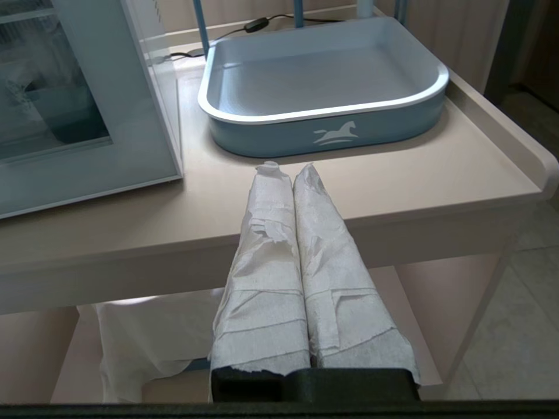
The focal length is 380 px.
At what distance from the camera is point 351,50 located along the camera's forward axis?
738 mm

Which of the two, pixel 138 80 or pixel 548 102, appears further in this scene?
pixel 548 102

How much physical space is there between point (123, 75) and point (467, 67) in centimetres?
99.1

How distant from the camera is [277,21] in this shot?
881mm

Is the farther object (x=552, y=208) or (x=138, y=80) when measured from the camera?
(x=552, y=208)

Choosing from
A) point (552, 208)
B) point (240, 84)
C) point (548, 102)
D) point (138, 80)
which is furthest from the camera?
point (548, 102)

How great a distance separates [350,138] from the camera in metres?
0.491

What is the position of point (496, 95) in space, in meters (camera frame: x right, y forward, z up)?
(1.242, 2.232, 0.655)

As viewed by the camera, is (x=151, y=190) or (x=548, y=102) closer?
(x=151, y=190)

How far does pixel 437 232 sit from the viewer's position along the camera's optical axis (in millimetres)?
443

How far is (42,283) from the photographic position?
42.7 cm

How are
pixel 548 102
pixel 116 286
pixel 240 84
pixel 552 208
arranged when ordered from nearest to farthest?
1. pixel 116 286
2. pixel 240 84
3. pixel 552 208
4. pixel 548 102

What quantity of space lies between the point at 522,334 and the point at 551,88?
1.555 meters

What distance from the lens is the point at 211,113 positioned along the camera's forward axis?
0.495m

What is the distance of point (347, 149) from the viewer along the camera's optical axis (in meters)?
0.502

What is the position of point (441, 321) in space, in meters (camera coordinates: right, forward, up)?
(0.301, 0.722, -0.210)

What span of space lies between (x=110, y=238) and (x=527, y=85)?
8.533ft

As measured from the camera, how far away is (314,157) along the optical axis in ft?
1.620

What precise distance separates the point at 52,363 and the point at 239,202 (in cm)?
67.2

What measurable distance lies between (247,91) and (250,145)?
0.204 metres

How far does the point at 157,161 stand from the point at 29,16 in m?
0.184

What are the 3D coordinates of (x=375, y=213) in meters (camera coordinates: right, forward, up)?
(0.102, 0.411, -0.004)

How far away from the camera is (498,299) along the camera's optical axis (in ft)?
4.303
